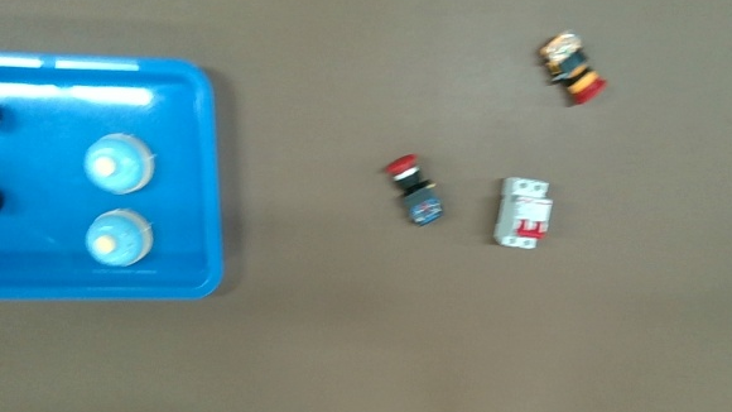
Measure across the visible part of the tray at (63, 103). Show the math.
True span ≈ 26.4 cm
Edges: (111, 57), (111, 297)
Apparent span = 297 - 57 = 240 px
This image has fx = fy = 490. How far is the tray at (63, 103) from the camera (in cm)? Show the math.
Depth = focal length * true span / apparent span = 490 * 26.4 / 240 = 53.9 cm
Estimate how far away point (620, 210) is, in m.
0.603
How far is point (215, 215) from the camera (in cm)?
54.5
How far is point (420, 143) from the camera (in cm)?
57.1
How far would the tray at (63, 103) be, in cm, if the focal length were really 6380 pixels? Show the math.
Depth = focal length * true span / apparent span = 6380 * 26.4 / 240 = 701.8 cm
